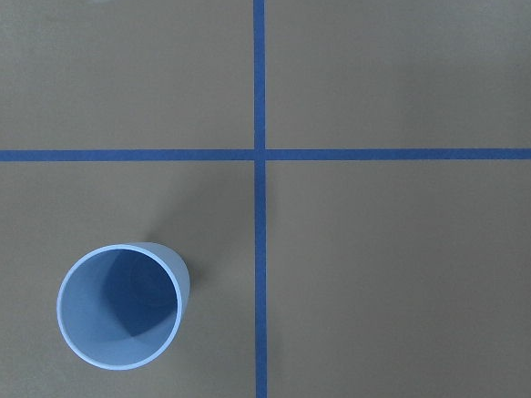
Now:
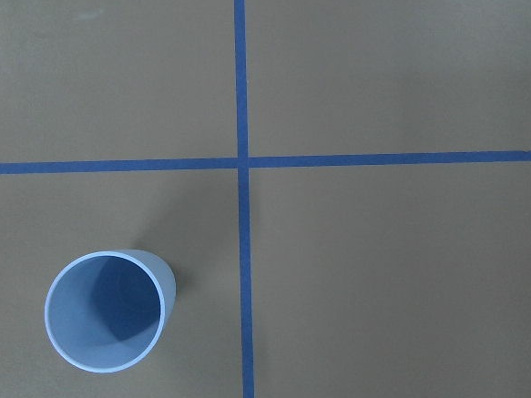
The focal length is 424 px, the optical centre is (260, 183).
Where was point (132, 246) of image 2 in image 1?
[145, 239]
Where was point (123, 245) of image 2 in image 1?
[136, 238]
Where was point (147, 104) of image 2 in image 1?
[161, 92]
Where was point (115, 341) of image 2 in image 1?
[128, 336]
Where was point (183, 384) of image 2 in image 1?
[195, 380]
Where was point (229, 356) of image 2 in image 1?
[242, 353]
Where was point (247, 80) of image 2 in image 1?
[265, 70]
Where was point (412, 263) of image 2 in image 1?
[431, 262]
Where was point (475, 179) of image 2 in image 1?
[498, 177]
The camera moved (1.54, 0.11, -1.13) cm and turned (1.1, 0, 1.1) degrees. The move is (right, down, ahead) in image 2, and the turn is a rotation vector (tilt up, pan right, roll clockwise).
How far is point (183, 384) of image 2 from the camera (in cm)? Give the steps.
Same point in image 1: (195, 380)
Lens distortion: small
With the camera's turn undone = (195, 380) rotated by (-1.1, 0, -1.1) degrees = (198, 391)
Parallax in x = 198 - 183 = 15 px
Pixels from centre = 198 - 260 = -62 px
Depth = (focal length * move right - pixels from centre * move ahead) / parallax = (424 * 1.54 - (-62) * (-1.13)) / 15 = (652.96 - 70.06) / 15 = 582.9 / 15 = 38.9 cm
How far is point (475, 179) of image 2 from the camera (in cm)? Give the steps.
Same point in image 1: (498, 177)
Lens distortion: small
With the camera's turn undone = (498, 177) rotated by (-1.1, 0, -1.1) degrees = (498, 181)
Parallax in x = 498 - 475 = 23 px
Pixels from centre = 498 - 260 = 238 px
Depth = (focal length * move right - pixels from centre * move ahead) / parallax = (424 * 1.54 - 238 * (-1.13)) / 23 = (652.96 - (-268.94)) / 23 = 921.9 / 23 = 40.1 cm
